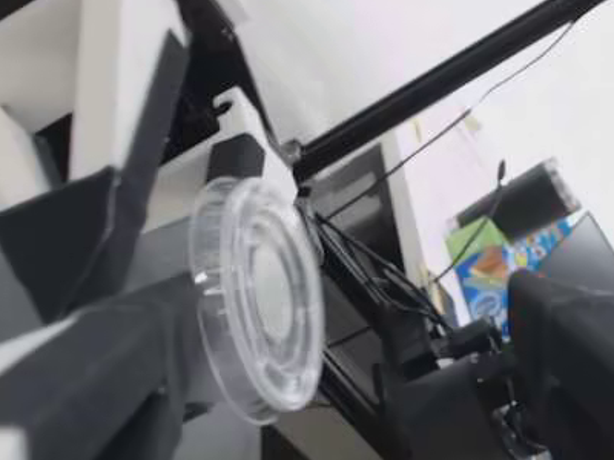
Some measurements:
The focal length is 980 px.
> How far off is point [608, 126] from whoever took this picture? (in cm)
It's 124.6 centimeters away.
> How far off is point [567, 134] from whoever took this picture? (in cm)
It's 126.1 centimeters away.
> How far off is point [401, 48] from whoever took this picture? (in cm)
It's 97.2 centimeters away.
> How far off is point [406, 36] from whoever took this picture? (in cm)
It's 96.7 centimeters away.
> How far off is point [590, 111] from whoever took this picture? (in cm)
It's 123.6 centimeters away.
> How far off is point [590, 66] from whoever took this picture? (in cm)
It's 119.9 centimeters away.
